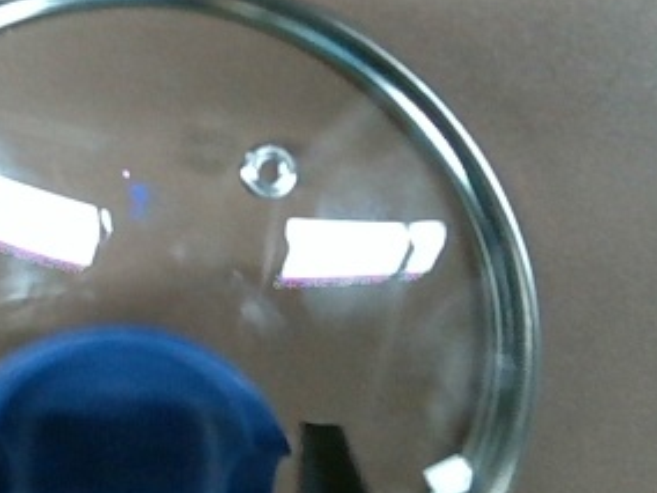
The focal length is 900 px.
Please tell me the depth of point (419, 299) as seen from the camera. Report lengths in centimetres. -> About 20.7 cm.
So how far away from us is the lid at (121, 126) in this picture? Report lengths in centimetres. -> About 18.5 cm.
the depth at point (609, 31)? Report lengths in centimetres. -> About 19.6 cm.
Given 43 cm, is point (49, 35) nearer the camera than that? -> Yes.
